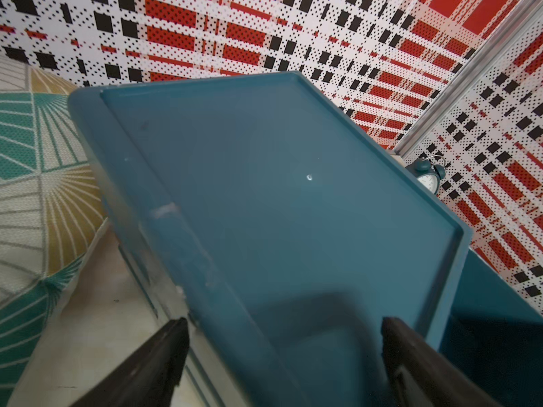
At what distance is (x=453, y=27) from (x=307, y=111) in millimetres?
536

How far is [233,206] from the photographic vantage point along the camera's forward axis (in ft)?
0.39

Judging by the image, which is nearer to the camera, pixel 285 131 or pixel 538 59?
pixel 285 131

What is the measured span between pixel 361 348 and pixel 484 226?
69.3 cm

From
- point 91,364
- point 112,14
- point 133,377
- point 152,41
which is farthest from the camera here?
point 152,41

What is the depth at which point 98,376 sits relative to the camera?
0.23 metres

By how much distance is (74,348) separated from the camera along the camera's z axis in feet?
0.77

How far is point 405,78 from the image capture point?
0.55 m

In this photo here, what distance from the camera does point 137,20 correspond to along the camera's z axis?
13.40 inches

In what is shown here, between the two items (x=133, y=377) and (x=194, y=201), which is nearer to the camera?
(x=133, y=377)

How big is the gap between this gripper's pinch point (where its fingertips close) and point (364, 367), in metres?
0.04

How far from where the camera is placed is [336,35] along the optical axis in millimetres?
433

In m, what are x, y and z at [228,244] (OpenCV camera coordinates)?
(-0.019, 0.018, 0.107)

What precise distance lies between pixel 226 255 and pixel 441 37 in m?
0.66

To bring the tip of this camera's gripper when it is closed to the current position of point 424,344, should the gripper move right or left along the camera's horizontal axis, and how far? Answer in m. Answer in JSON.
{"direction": "right", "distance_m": 0.047}

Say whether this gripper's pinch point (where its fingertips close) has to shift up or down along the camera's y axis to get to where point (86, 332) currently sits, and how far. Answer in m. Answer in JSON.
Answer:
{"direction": "down", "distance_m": 0.074}

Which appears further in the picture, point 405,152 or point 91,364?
point 405,152

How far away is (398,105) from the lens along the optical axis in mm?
613

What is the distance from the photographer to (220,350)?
2.97 inches

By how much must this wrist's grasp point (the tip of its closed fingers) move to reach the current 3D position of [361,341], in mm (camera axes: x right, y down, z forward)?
(35, 7, 4)

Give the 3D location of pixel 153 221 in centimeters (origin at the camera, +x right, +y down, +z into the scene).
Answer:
(-4.6, 0.7, 9.3)

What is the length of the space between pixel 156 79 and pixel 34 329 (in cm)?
38.0

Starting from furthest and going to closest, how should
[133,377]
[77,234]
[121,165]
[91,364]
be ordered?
[91,364] > [77,234] > [121,165] > [133,377]

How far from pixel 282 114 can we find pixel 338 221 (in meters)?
0.09

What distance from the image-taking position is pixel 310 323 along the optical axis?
0.322 feet

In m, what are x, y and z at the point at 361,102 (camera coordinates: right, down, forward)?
(0.234, -0.243, 0.578)

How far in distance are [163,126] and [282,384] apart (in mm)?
131
